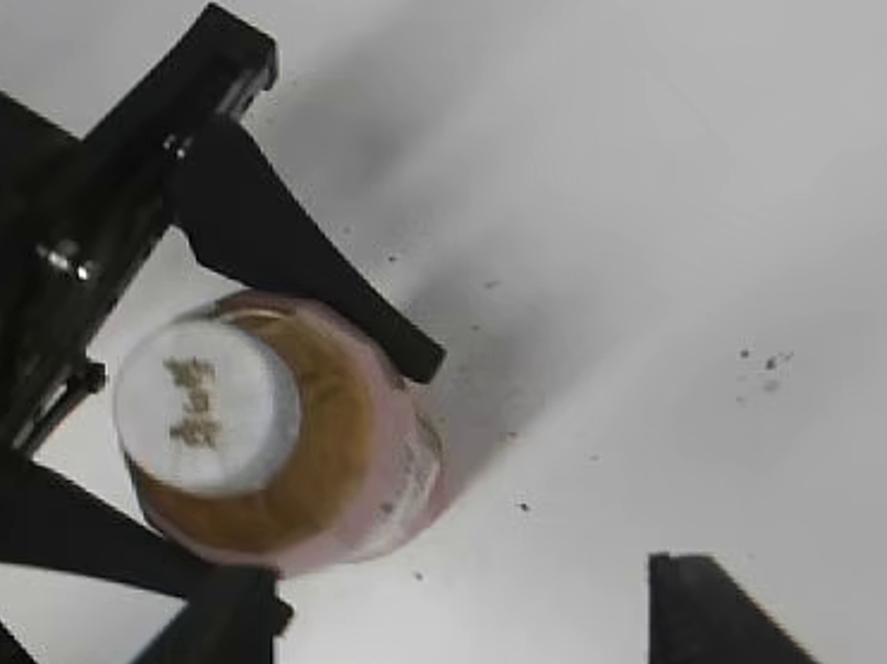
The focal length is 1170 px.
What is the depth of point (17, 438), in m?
0.261
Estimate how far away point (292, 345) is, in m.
0.230
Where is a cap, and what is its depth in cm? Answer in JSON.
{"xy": [206, 404], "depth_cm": 19.7}
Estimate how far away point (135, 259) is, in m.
0.266
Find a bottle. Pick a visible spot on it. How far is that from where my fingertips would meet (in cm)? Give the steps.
Where the fingertips would meet: pixel (463, 653), depth ≈ 12.1 cm
Bottle: pixel (362, 478), depth ≈ 22.9 cm
Ahead = object depth - fingertip depth = 22.9 - 12.1 = 10.8 cm
Right of the fingertips ≈ -2.1 cm
Down from the fingertips ≈ -1.1 cm
Distance = sqrt(ahead^2 + right^2 + down^2) = sqrt(10.8^2 + (-2.1)^2 + (-1.1)^2) = 11.1 cm
